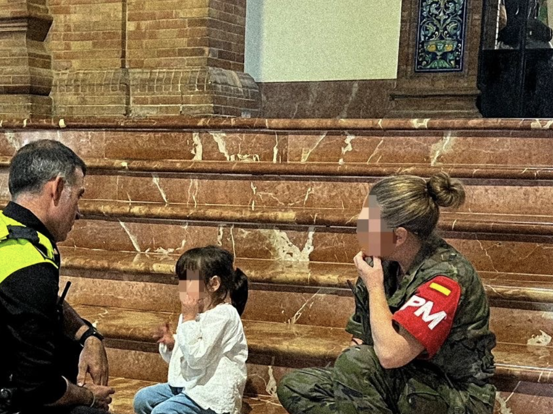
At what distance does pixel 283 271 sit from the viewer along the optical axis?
13.0ft

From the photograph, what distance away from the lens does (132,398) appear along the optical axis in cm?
352

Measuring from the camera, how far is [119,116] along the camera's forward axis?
6.14 meters

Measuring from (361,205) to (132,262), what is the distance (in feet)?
3.99

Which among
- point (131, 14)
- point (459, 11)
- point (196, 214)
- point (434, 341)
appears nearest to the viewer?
point (434, 341)

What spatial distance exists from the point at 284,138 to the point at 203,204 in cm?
66

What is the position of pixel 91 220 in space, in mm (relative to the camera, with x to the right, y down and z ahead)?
(-1014, 74, 4679)

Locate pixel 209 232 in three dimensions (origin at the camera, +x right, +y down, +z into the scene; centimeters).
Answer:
(-34, 13, 439)

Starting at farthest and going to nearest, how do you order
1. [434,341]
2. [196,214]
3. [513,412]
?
[196,214] → [513,412] → [434,341]

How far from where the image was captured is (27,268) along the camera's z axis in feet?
8.53

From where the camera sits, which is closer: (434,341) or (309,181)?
(434,341)

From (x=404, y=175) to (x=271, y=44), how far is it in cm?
594

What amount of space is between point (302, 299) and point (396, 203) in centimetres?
127

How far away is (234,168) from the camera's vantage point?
475 cm

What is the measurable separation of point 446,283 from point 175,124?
113 inches

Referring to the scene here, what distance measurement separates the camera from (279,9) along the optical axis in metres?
8.56

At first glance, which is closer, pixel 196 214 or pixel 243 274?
pixel 243 274

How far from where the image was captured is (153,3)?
250 inches

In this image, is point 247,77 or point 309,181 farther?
point 247,77

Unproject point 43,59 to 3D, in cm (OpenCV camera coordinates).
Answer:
(-181, -115, 667)

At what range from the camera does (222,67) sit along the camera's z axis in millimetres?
6433

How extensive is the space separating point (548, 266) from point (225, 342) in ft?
5.23

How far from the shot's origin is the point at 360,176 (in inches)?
178
